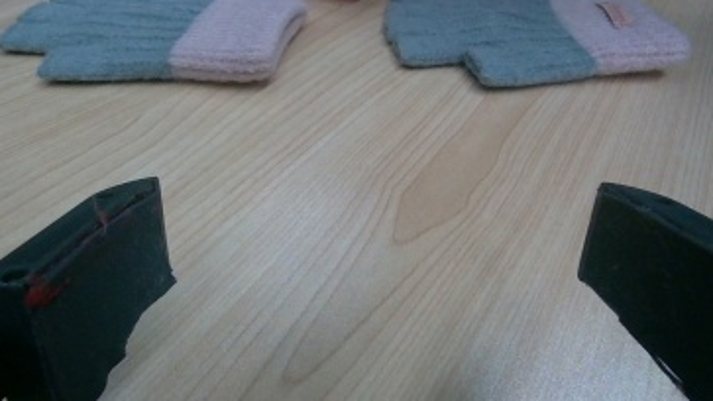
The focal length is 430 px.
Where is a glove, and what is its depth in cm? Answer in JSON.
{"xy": [136, 30], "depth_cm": 23.0}
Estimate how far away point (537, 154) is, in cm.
18.6
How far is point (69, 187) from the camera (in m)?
0.16
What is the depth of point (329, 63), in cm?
23.3
